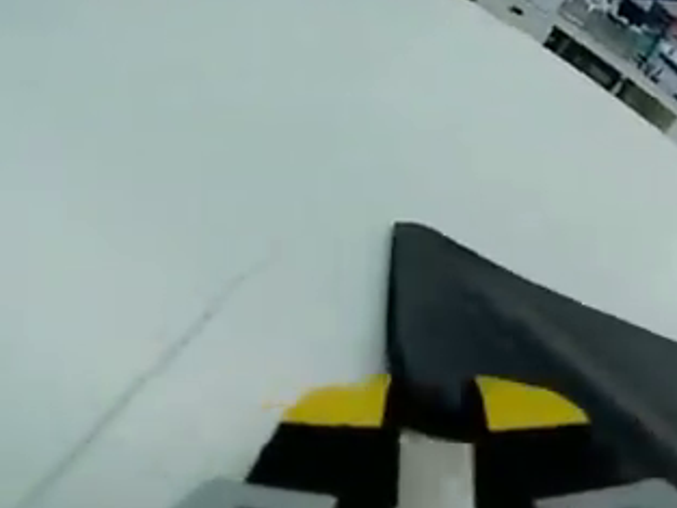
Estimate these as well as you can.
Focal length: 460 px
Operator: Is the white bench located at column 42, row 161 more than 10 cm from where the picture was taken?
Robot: yes
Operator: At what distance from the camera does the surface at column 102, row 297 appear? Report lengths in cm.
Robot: Looks like 11.9 cm.
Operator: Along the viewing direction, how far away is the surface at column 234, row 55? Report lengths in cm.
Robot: The depth is 24.6 cm.
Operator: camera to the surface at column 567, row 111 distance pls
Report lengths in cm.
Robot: About 47.8 cm from the camera.
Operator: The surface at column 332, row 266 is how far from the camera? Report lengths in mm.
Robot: It's 163 mm away.
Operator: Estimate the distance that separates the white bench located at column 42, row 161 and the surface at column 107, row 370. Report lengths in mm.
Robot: Around 84 mm.
